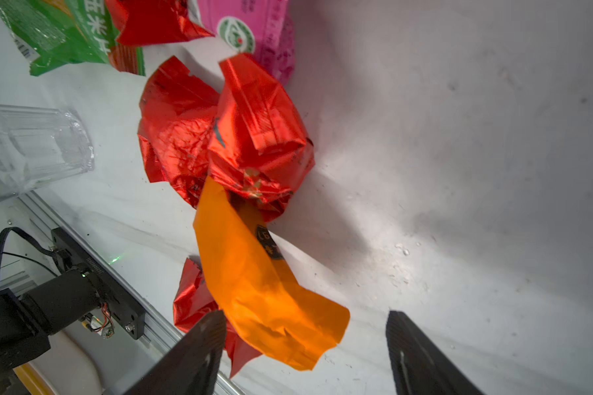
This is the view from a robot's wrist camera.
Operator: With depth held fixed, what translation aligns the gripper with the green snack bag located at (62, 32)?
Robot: Left 0.171 metres, up 0.115 metres.
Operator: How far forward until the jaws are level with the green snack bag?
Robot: Approx. 0.120 metres.
